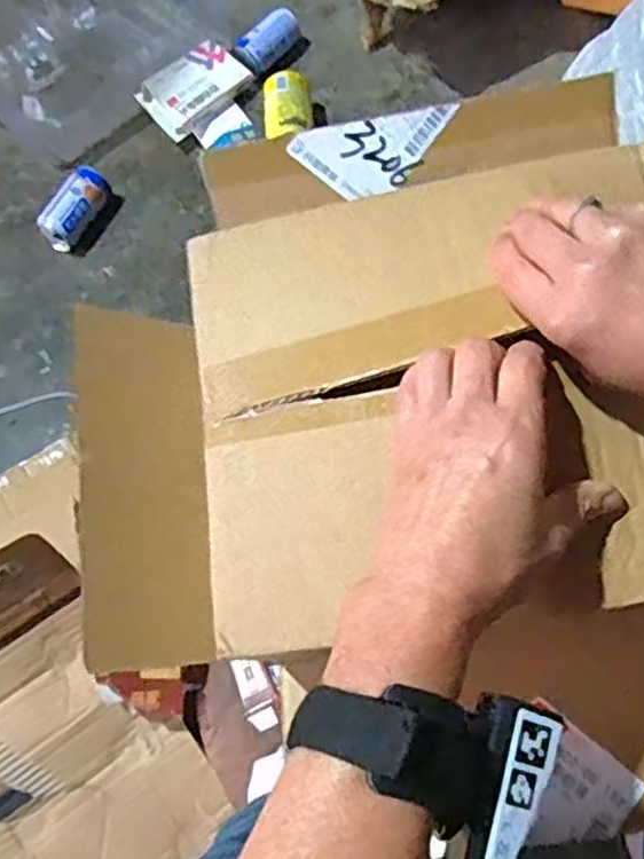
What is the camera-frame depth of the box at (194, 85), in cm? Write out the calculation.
Opposite edges: (152, 120), (233, 55)
True size across the line of sight ≈ 14.4 cm
Size in the image = sqrt((233 - 152)^2 + (120 - 55)^2) = 104 px
Focal length ≈ 770 px
Distance from the camera = focal length * true size / size in the image = 770 * 14.4 / 104 = 106.6 cm
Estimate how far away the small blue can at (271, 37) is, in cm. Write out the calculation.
Opposite edges: (240, 62), (296, 16)
True size across the line of sight ≈ 10.5 cm
Size in the image = sqrt((296 - 240)^2 + (62 - 16)^2) = 72 px
Distance from the camera = focal length * true size / size in the image = 770 * 10.5 / 72 = 112.3 cm
